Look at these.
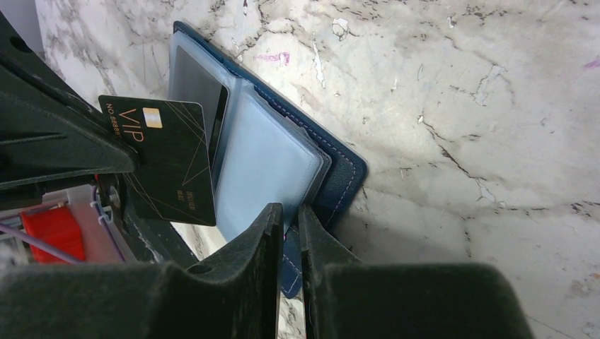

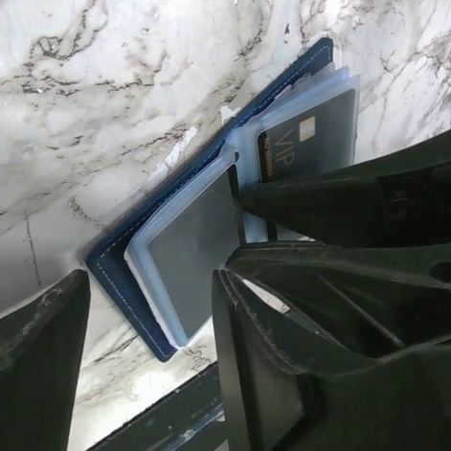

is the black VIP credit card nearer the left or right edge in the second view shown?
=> right
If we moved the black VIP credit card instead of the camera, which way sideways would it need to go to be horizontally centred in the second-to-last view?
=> right
